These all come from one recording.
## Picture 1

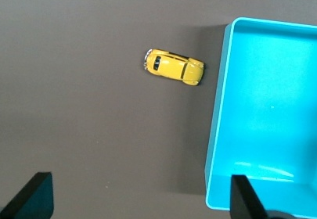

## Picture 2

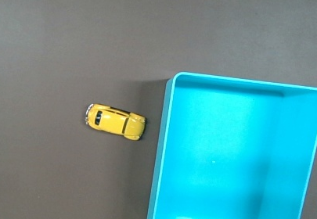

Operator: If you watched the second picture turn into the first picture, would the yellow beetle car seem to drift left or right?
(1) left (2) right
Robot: 2
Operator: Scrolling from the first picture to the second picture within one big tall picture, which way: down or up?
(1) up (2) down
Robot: 1
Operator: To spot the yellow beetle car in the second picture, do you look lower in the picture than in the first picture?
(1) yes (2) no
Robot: 1
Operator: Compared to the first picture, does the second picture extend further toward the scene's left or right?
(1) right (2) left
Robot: 1
